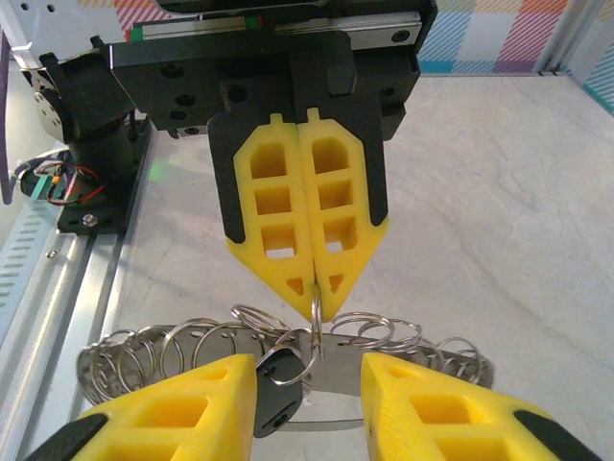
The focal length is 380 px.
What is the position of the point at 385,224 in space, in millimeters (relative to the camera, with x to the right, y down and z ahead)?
(25, -2, 115)

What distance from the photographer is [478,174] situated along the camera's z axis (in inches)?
19.26

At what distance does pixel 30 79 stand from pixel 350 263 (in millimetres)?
378

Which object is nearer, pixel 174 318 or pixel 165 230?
pixel 174 318

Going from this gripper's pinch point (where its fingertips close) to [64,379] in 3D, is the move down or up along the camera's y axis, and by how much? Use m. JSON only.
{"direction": "down", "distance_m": 0.083}

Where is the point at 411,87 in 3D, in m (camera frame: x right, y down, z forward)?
(0.042, -0.056, 0.146)

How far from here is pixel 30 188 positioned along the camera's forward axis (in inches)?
17.03

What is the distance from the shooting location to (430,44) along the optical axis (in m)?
0.703

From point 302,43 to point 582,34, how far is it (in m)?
0.837

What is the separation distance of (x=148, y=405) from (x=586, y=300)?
1.428 ft

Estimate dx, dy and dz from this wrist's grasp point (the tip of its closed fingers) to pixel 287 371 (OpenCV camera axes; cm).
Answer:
(-0.7, 1.1, 3.2)

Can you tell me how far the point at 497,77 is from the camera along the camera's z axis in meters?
0.666

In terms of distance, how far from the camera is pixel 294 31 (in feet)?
0.374

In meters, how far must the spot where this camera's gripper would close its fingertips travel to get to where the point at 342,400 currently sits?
0.231

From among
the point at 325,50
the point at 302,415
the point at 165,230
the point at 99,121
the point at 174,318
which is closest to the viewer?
the point at 325,50

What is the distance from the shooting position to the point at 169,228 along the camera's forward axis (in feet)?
1.335

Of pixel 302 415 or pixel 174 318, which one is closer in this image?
pixel 302 415

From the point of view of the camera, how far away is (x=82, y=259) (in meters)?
0.374

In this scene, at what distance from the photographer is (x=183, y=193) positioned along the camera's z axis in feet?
1.451

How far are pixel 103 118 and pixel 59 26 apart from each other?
8.1cm

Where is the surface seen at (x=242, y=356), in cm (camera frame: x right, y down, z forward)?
(-1.4, 2.9, 8.8)

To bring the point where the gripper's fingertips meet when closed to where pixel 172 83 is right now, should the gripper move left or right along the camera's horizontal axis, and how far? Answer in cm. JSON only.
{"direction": "left", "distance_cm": 4.1}

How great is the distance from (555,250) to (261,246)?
0.418m

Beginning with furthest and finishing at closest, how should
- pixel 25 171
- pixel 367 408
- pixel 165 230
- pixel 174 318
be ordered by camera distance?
1. pixel 25 171
2. pixel 165 230
3. pixel 174 318
4. pixel 367 408

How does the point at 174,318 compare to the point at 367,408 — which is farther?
the point at 174,318

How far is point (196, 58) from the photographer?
10.7 cm

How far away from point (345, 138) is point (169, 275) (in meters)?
0.303
